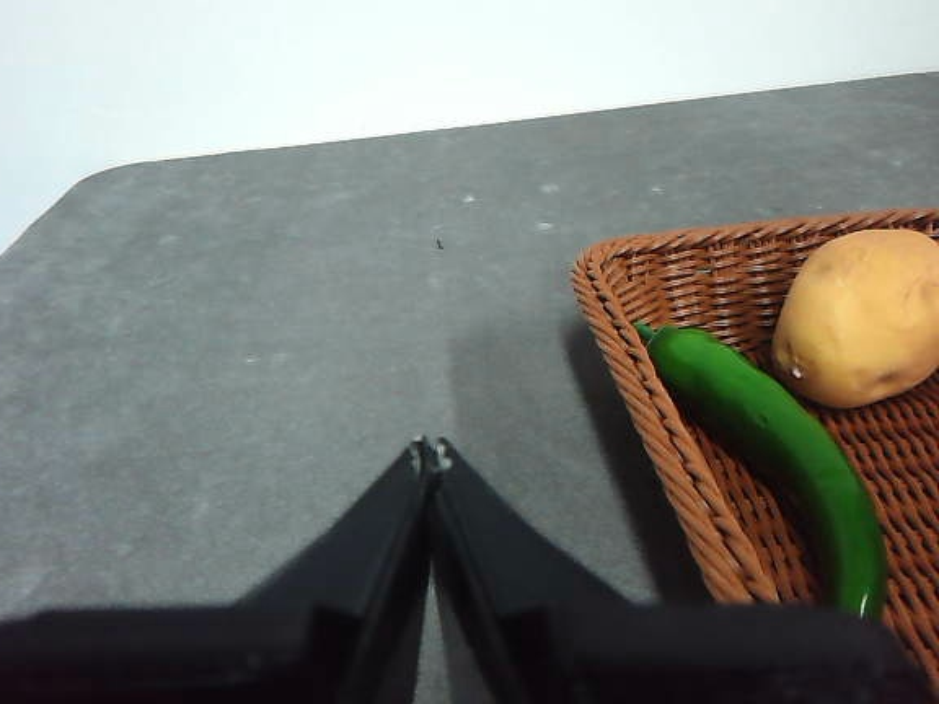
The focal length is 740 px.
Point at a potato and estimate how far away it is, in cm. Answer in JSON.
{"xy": [861, 318], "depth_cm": 28.0}
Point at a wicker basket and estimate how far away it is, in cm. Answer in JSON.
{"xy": [638, 395], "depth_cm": 26.3}
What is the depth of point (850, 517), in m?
0.234
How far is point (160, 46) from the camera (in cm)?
70.1
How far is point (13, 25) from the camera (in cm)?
68.6
